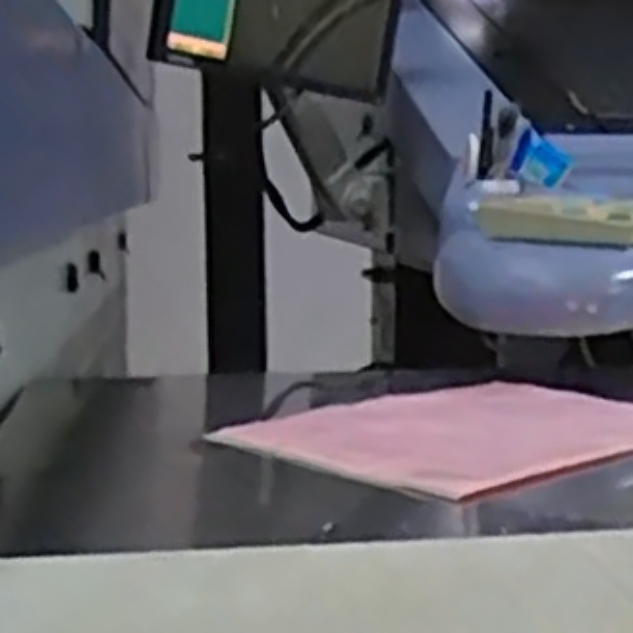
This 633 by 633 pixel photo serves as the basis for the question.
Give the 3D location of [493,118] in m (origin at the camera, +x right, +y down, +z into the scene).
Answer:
(0.182, -0.204, 1.280)

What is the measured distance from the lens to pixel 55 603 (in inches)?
11.48

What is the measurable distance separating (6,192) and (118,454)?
0.908 feet

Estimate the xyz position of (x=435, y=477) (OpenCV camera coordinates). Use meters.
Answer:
(0.066, 0.090, 0.699)

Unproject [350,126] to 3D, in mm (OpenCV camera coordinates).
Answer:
(50, -280, 1824)

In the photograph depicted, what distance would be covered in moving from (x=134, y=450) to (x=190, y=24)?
0.47 meters

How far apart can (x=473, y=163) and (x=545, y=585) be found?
1.01 meters

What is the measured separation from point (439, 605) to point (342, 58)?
1.29 m

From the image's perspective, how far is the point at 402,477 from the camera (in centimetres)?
71.0

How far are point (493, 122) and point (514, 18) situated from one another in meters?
0.80

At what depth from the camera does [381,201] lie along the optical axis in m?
1.71

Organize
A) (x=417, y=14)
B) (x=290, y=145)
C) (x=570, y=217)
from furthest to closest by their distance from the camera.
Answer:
(x=417, y=14), (x=290, y=145), (x=570, y=217)

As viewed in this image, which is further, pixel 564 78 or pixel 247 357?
pixel 247 357

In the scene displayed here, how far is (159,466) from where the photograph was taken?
1.29m

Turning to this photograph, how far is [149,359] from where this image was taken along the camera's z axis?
2300 mm

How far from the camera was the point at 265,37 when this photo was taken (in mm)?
1456

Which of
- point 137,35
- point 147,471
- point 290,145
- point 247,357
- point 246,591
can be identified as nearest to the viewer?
point 246,591

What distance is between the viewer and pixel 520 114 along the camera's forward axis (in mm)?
1291

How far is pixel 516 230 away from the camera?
1.14m

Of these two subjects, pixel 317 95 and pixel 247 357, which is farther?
pixel 247 357

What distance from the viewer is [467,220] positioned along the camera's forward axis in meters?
1.27

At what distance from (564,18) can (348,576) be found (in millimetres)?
1788

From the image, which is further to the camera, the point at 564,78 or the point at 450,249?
the point at 564,78
